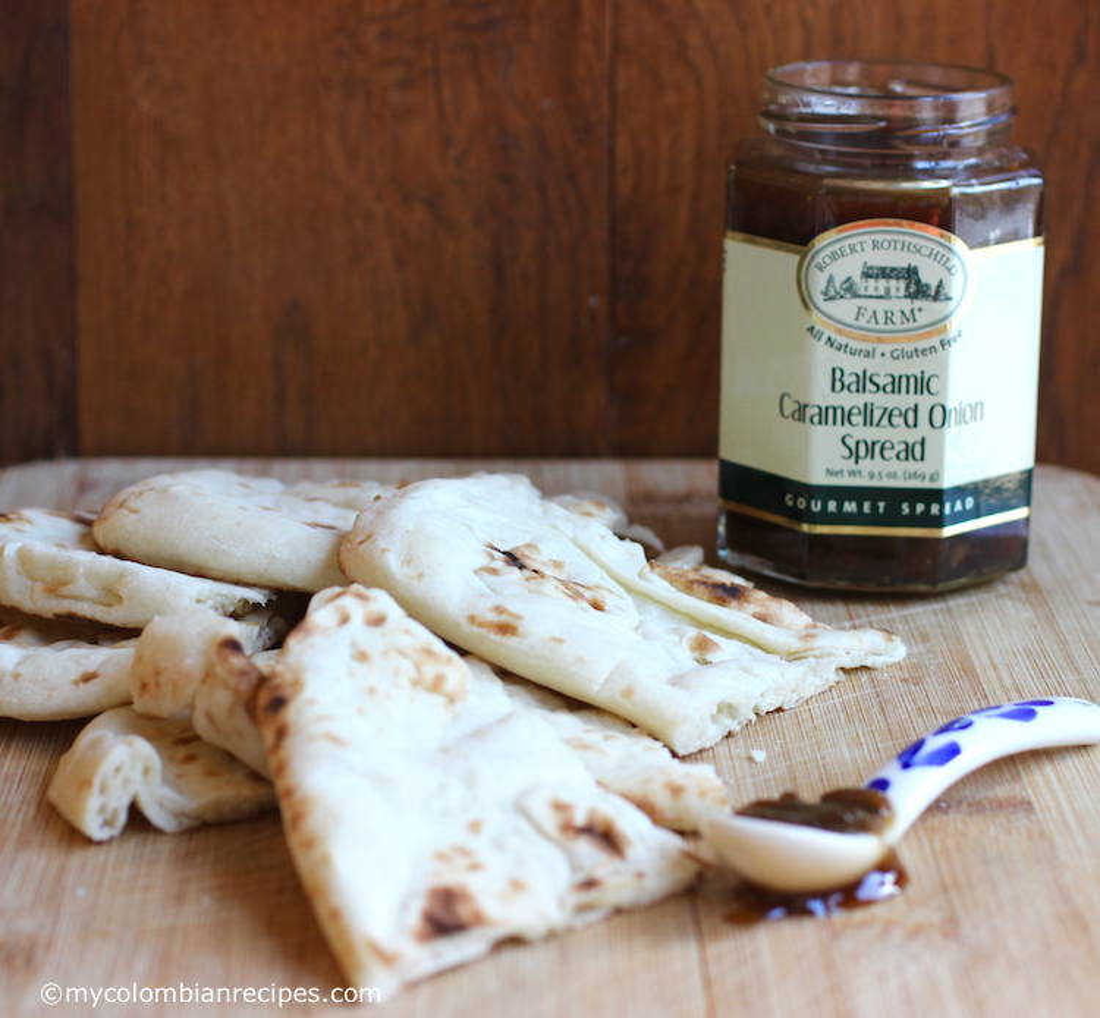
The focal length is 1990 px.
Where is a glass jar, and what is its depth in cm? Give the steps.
Pixel: (882, 330)
Edges: (873, 586), (891, 66)
Size in the image = √((891 - 873)² + (586 - 66)²) = 520 px
True size ≈ 11.3 cm
Depth = focal length × true size / size in the image = 1990 × 11.3 / 520 = 43.2 cm
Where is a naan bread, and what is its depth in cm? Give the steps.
Pixel: (591, 612)
Edges: (354, 528), (891, 660)
Size in the image = √((891 - 354)² + (660 - 528)²) = 553 px
True size ≈ 11.0 cm
Depth = focal length × true size / size in the image = 1990 × 11.0 / 553 = 39.6 cm
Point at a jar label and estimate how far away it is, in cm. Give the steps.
Pixel: (880, 379)
Edges: (722, 396), (1036, 364)
Size in the image = √((1036 - 722)² + (396 - 364)²) = 316 px
True size ≈ 6.9 cm
Depth = focal length × true size / size in the image = 1990 × 6.9 / 316 = 43.5 cm
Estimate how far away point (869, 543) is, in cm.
44.2
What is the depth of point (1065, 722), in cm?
38.0
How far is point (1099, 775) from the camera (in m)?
0.375
